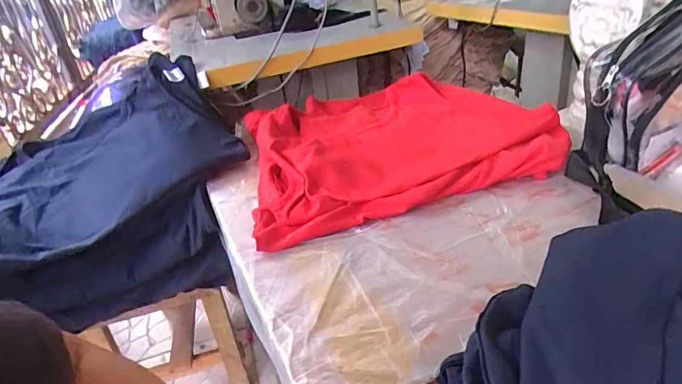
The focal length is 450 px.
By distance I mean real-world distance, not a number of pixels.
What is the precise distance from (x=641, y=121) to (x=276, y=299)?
473 mm

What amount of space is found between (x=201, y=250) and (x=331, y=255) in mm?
305

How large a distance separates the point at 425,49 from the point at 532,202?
2.723ft

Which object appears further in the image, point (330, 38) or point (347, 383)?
point (330, 38)

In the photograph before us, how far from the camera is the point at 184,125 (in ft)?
2.486

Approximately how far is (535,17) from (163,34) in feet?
3.515

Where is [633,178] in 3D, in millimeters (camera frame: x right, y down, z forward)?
(368, -17, 560)

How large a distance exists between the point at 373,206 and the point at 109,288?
46.7cm

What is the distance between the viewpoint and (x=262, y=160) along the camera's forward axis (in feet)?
2.183

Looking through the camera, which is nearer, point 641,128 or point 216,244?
point 641,128

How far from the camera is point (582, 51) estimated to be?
2.195 feet

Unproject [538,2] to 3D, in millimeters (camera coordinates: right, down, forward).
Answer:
(499, -480, 1128)

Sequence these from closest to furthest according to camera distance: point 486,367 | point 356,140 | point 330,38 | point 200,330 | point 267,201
point 486,367 → point 267,201 → point 356,140 → point 330,38 → point 200,330

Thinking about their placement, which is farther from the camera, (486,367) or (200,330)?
(200,330)

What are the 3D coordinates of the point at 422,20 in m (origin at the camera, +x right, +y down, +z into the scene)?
(0.228, -0.479, 1.243)

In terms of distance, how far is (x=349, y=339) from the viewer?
0.399m

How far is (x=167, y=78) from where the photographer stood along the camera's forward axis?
0.836 m

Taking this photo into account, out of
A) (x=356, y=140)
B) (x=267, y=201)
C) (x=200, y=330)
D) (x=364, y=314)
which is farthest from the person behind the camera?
(x=200, y=330)

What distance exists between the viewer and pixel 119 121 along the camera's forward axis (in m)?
0.837

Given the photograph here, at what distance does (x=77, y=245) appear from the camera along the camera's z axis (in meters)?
0.678

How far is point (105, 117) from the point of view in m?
0.866

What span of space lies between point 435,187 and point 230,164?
0.322 metres

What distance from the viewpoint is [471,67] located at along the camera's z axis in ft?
4.696
